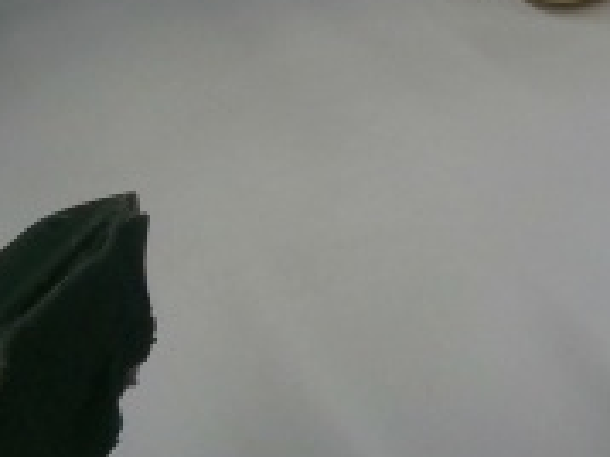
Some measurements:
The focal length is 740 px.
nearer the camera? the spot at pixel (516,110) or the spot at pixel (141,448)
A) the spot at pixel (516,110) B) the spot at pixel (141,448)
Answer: B)
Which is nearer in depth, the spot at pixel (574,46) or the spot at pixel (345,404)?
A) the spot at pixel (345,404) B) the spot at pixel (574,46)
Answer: A)
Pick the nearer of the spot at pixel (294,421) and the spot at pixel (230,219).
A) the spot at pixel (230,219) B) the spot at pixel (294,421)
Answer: B)
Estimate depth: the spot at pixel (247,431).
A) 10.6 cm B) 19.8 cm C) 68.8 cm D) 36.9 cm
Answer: B)
